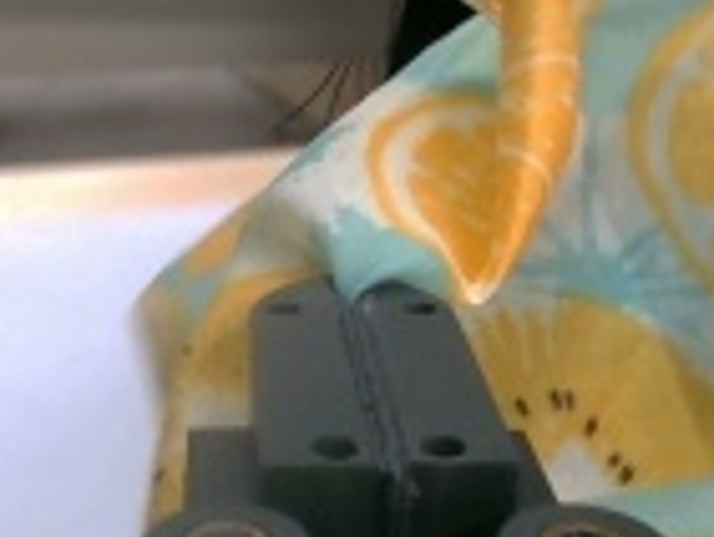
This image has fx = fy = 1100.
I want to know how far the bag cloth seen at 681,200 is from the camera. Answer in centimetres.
14.9 centimetres
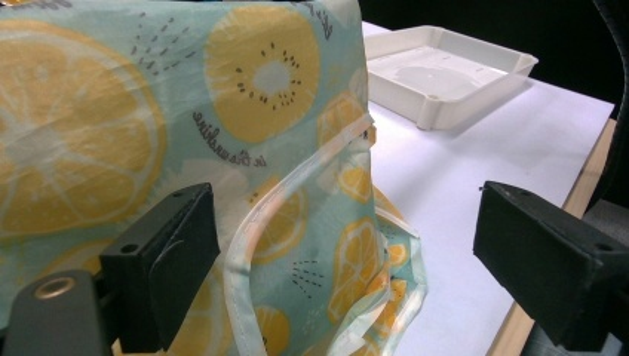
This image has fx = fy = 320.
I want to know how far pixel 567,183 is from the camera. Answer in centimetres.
31.5 centimetres
